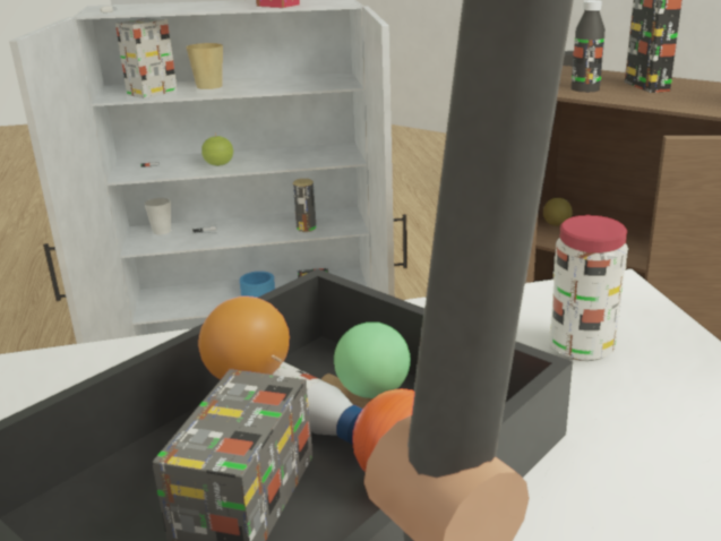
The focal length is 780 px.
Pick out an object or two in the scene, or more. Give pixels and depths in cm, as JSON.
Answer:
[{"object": "box", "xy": [234, 464], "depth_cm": 53.6}, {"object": "jar", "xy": [588, 288], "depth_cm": 74.1}, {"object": "ball", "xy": [371, 360], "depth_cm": 66.5}]

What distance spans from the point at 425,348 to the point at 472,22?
14.9 centimetres

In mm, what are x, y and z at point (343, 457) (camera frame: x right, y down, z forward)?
(-14, 157, 659)

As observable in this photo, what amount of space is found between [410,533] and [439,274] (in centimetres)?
13.8

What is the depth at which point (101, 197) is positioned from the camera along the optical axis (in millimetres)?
1855

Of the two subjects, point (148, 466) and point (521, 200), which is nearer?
point (521, 200)

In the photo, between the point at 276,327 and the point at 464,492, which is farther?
the point at 276,327

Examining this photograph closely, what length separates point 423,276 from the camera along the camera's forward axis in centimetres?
267.1

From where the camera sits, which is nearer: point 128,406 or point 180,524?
point 180,524

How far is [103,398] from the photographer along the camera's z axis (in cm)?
65.7

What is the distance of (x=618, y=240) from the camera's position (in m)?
0.727

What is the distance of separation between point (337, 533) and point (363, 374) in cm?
13.8

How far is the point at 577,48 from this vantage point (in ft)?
4.390

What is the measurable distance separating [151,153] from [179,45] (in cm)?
28.7

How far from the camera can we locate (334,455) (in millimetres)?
662

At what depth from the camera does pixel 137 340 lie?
86.0 cm

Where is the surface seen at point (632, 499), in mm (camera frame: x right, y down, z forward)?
(212, 179, 599)

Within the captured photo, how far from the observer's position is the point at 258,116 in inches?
81.62
